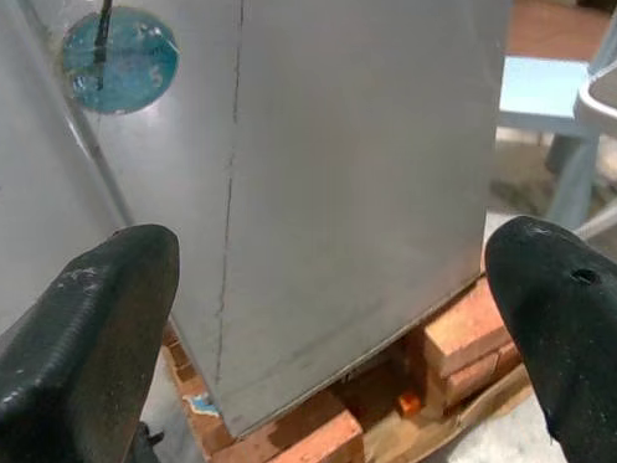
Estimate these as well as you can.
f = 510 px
[request] What is the distance between point 346,261 and point 158,452, measured point to point in inches?
[reply] 21.3 inches
[request] In this picture, how far from the camera is point 346,261 in inches?
[reply] 22.3 inches
[request] Work out how far point 417,425 is from the camera's viewpoint. Use inches.
[reply] 32.2 inches
[request] camera to point 405,14 distance pls
Use inches.
[reply] 17.5 inches
[request] What is the distance between the camera and point 107,97 in inches?
[reply] 13.3 inches
